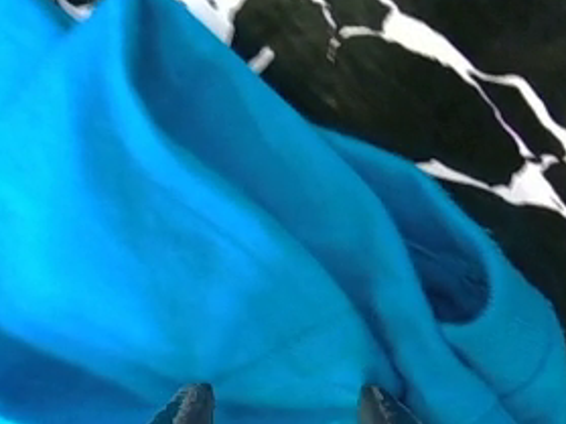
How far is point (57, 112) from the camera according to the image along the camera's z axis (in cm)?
14.6

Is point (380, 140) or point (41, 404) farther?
point (41, 404)

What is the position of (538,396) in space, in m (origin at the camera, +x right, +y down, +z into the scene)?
(0.045, 0.033, 0.138)

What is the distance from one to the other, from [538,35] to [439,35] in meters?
0.02

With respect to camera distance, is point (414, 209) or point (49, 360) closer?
point (414, 209)

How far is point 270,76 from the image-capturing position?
147 millimetres

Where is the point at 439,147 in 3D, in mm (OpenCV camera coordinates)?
(27, -11, 141)

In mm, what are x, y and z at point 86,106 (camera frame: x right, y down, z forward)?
(-35, -18, 145)

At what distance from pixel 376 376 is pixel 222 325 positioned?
3.1 centimetres

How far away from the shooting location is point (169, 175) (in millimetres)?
145

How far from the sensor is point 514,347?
0.447 feet

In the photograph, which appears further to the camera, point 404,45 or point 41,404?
point 41,404

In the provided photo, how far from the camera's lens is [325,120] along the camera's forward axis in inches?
5.75

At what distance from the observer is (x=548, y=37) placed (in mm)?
131

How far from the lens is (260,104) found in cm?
14.3

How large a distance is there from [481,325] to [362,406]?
0.086 ft

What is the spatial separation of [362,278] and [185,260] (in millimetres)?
33

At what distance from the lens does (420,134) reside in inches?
5.58

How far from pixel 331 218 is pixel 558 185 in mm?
40

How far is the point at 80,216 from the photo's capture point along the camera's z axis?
0.15 meters
